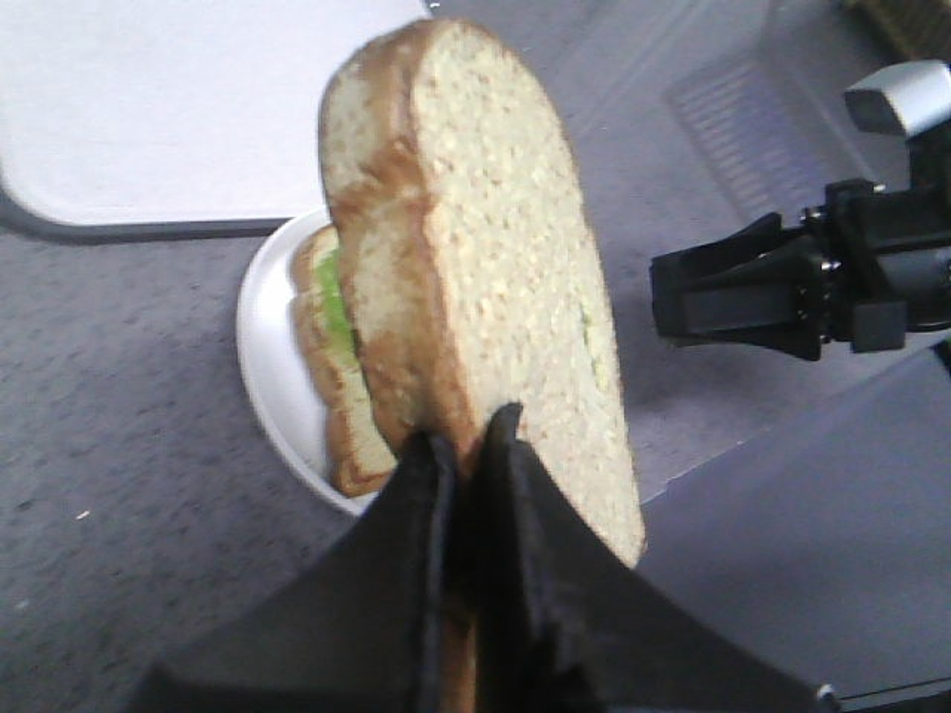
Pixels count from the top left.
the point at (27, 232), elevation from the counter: 0.0 centimetres.
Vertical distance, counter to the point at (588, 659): 24.0 centimetres.
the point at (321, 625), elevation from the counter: 22.4 centimetres.
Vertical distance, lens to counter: 29.0 centimetres.
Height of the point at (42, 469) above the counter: 0.0 centimetres.
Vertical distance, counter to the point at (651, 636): 23.9 centimetres.
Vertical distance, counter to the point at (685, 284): 11.3 centimetres.
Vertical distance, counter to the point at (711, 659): 24.3 centimetres.
